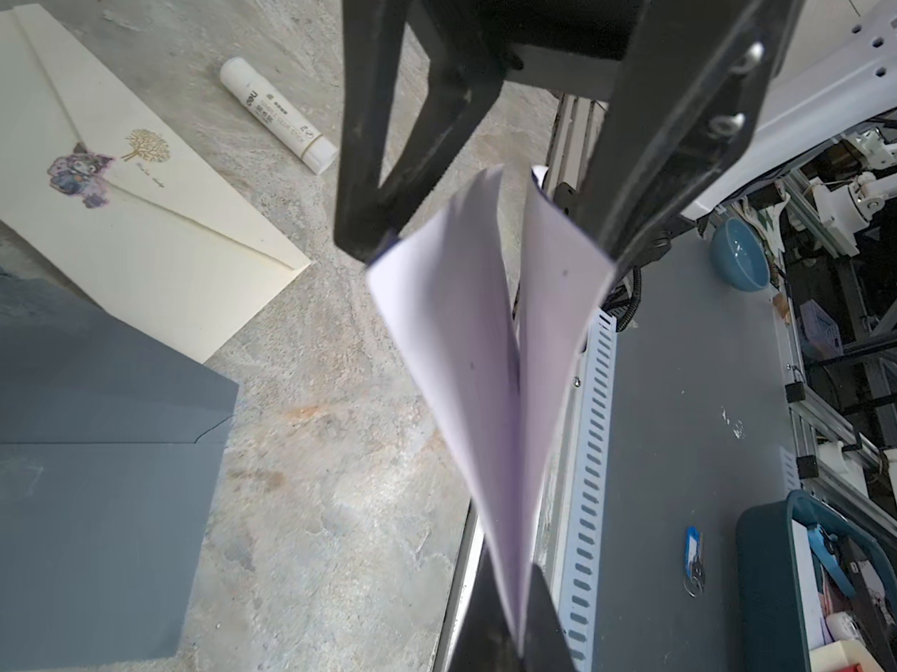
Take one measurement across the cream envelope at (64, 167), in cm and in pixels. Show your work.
Actual span ≈ 11.1 cm
Opposite edges: (13, 230), (129, 89)
Span in pixels = sqrt((129 - 13)^2 + (230 - 89)^2) = 183 px
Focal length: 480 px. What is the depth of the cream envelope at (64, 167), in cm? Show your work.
Depth = focal length * actual span / span in pixels = 480 * 11.1 / 183 = 29.1 cm
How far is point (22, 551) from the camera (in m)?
0.215
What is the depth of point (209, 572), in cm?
25.3
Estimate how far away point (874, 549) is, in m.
0.586
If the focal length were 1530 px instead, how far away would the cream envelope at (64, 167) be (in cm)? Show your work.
Depth = focal length * actual span / span in pixels = 1530 * 11.1 / 183 = 92.8 cm
